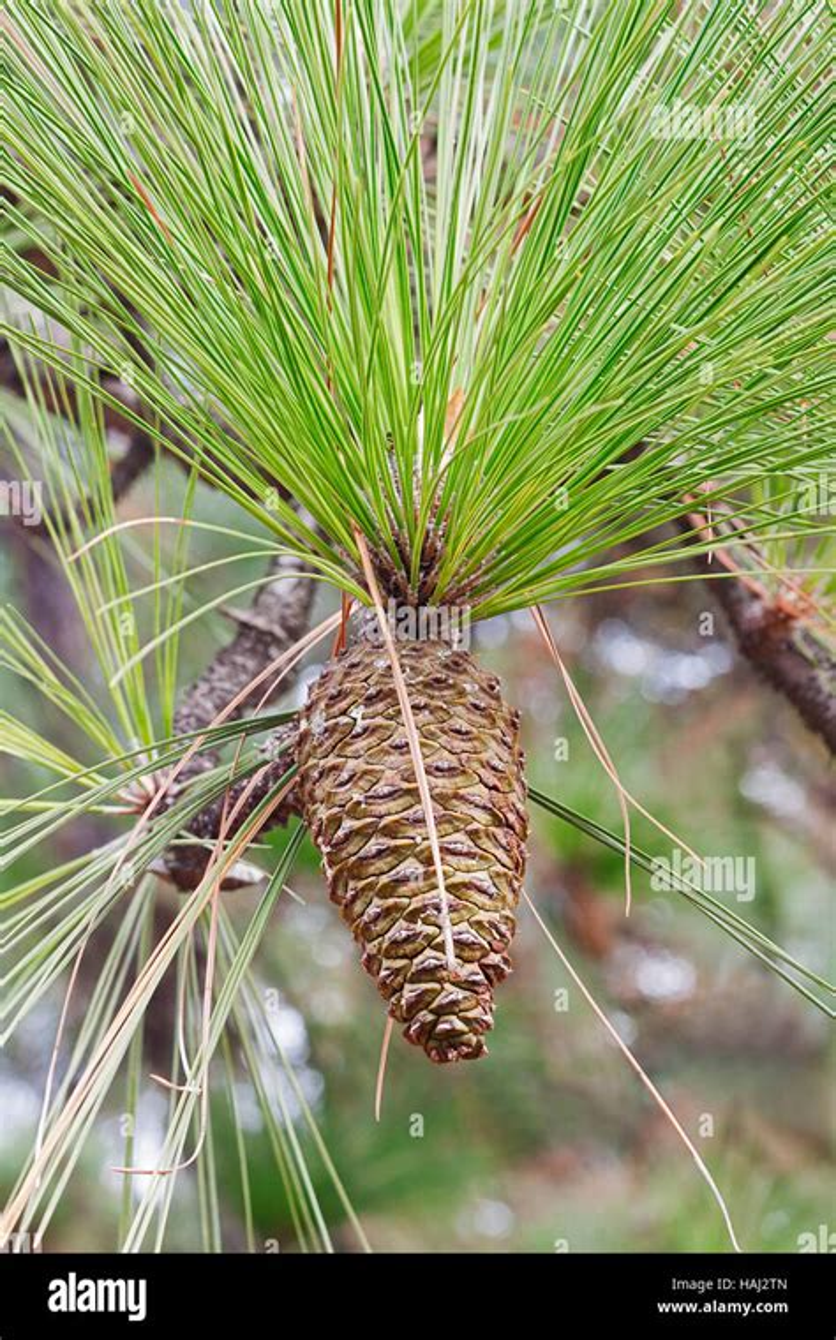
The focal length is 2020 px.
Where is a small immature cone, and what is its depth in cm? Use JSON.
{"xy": [397, 836], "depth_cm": 49.9}
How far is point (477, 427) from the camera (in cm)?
50.7
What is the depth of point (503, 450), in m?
0.494
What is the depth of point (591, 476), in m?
0.496
